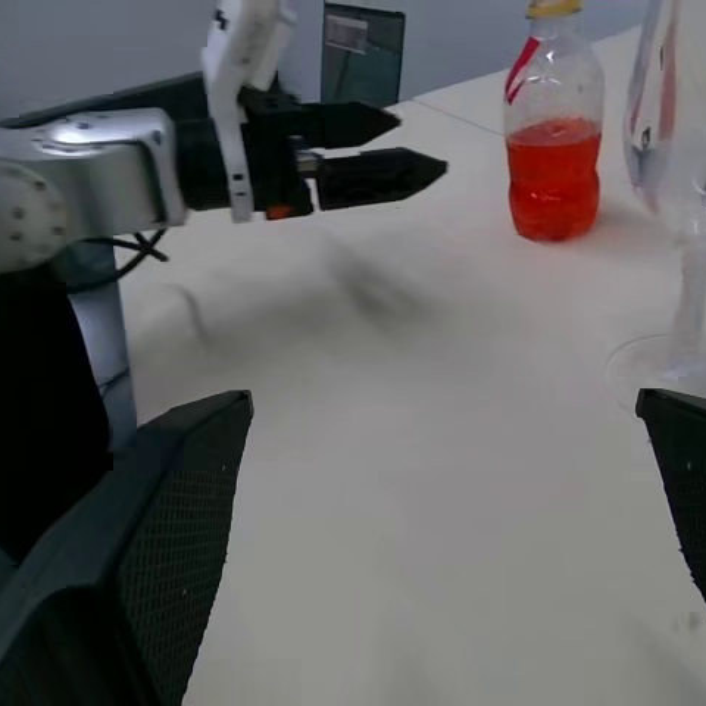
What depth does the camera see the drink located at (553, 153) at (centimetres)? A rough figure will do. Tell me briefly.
I'd say 36 cm.
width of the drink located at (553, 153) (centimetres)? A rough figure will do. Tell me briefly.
Roughly 5 cm.
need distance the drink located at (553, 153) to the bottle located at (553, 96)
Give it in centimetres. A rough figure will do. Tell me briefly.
approx 3 cm
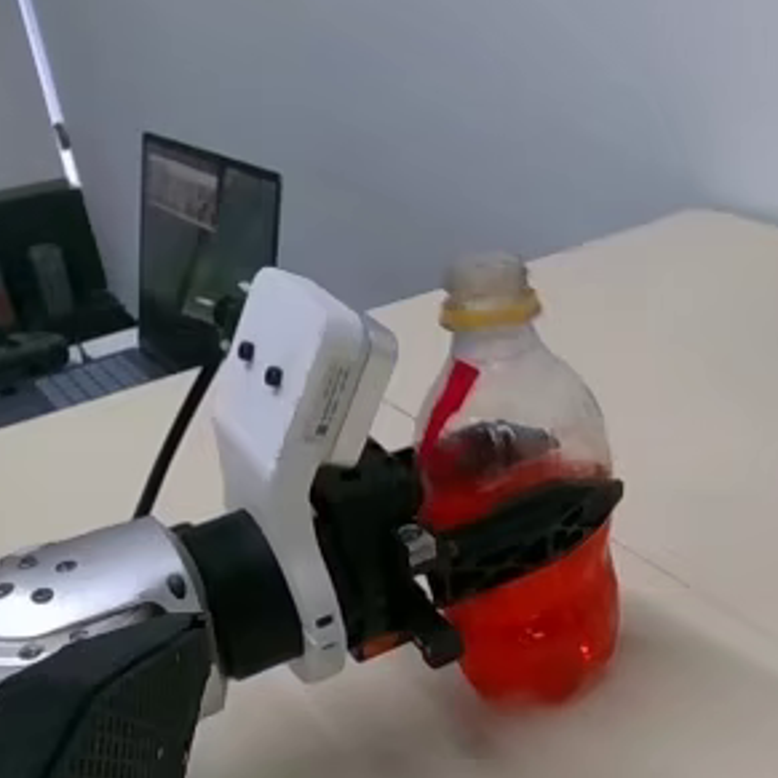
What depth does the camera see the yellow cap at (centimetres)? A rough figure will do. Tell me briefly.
I'd say 30 cm.
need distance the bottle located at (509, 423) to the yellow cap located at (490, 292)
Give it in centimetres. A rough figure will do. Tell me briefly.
approx 4 cm
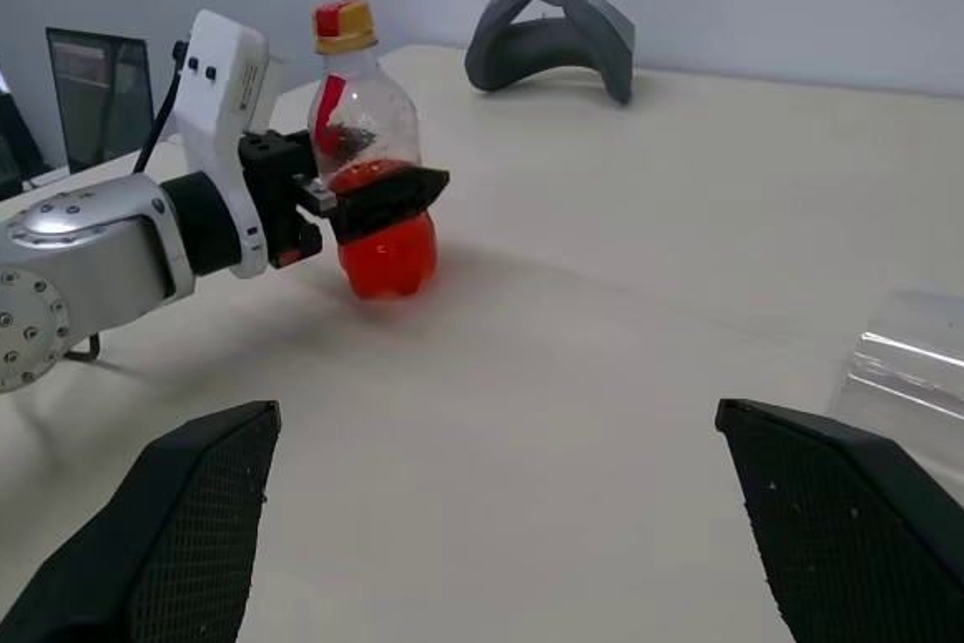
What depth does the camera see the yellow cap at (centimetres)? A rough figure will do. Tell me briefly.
I'd say 31 cm.
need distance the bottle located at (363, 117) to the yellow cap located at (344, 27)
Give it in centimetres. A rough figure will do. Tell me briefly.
approx 4 cm
